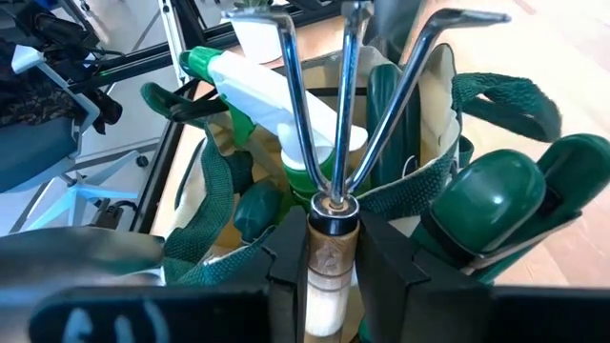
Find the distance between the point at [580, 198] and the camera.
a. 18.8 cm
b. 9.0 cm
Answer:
b
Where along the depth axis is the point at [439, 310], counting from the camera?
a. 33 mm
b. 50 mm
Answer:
b
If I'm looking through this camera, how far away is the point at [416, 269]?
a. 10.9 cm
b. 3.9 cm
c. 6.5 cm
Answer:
c
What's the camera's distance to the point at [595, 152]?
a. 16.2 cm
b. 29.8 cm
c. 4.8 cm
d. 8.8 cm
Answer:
d
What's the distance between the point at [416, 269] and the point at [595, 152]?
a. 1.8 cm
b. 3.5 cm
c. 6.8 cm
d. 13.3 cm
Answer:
c
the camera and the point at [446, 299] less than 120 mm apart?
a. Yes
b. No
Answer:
a
